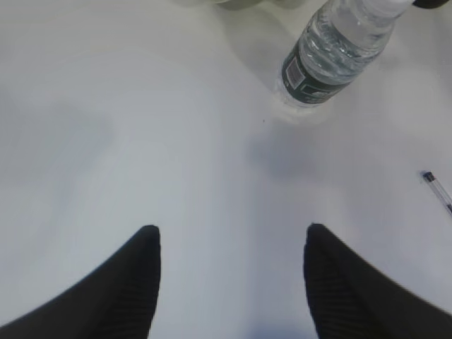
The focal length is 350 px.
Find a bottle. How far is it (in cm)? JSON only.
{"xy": [332, 53], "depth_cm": 26.2}
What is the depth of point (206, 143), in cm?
35.0
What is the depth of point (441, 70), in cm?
39.6
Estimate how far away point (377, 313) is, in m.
0.07
